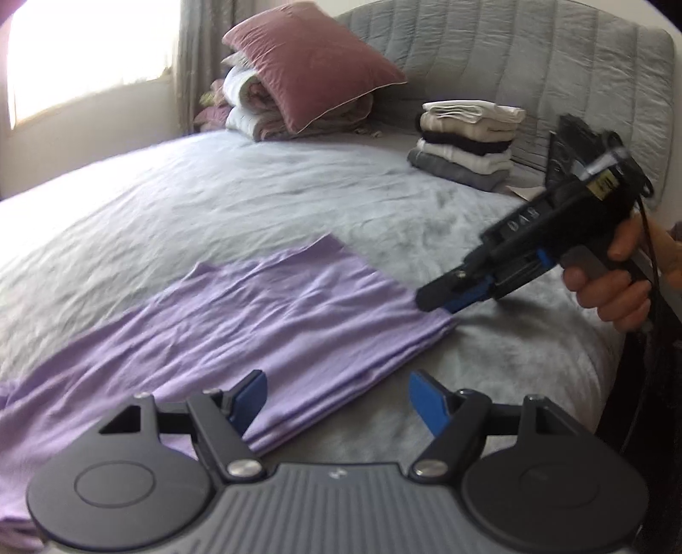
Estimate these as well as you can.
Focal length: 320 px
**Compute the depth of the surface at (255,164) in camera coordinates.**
0.692 meters.

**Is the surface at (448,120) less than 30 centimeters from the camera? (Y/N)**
N.

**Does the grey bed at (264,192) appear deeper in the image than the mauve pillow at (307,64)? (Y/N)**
N.

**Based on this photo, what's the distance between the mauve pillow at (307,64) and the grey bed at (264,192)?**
0.631 meters.

